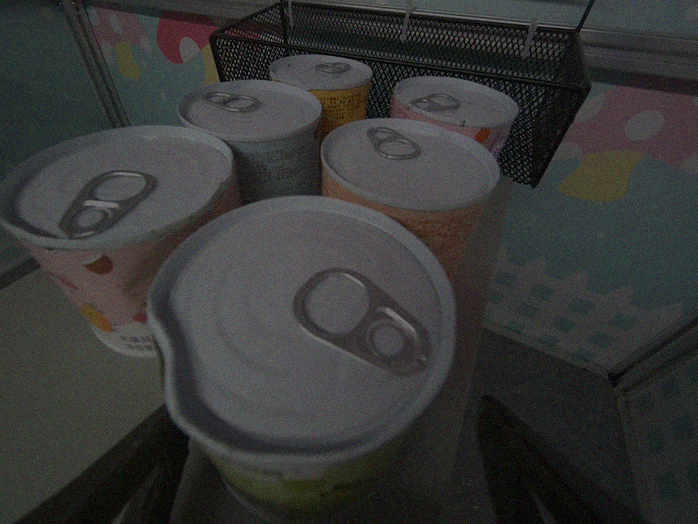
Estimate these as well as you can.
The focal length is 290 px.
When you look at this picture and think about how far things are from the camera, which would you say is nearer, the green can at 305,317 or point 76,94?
the green can at 305,317

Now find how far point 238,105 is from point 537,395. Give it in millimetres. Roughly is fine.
579 mm

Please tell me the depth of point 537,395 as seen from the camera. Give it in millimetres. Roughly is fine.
504 mm

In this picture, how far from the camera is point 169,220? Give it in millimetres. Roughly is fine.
87 mm

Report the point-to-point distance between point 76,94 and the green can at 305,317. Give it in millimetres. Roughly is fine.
912 mm

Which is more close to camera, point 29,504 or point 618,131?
point 29,504

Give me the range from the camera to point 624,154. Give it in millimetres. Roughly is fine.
380 mm

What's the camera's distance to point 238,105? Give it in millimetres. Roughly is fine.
156 mm

